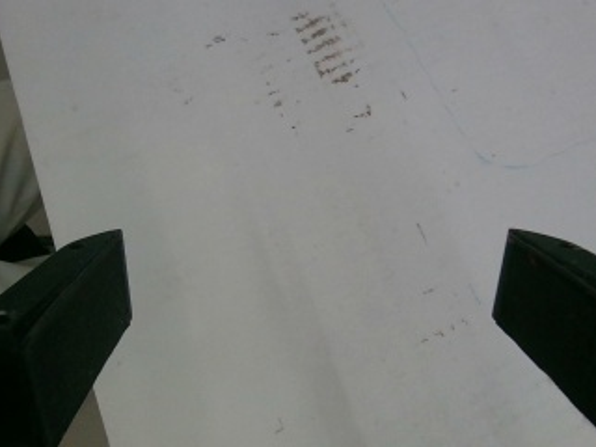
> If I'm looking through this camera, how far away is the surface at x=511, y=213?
I'd say 29.0 cm.
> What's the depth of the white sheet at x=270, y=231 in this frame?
It's roughly 27.8 cm from the lens.
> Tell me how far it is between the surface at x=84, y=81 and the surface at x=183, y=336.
Around 21.0 cm.
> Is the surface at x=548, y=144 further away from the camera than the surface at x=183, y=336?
yes
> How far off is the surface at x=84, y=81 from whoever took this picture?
It's 30.2 cm away.
